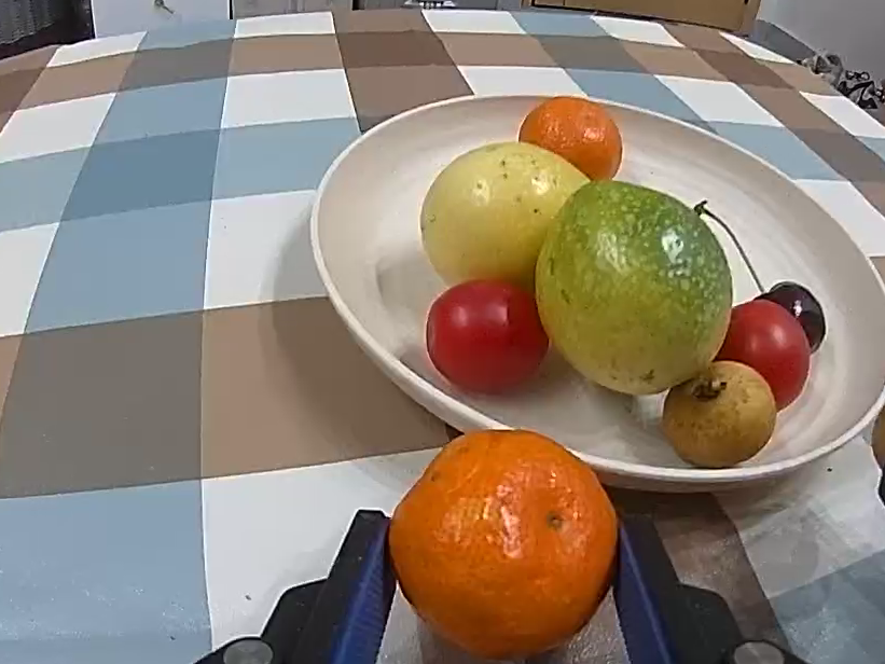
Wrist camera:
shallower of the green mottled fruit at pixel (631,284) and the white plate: green mottled fruit
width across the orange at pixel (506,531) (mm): 39
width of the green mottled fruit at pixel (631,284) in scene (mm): 47
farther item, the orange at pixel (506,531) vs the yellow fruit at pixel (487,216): yellow fruit
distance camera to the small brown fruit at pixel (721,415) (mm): 156
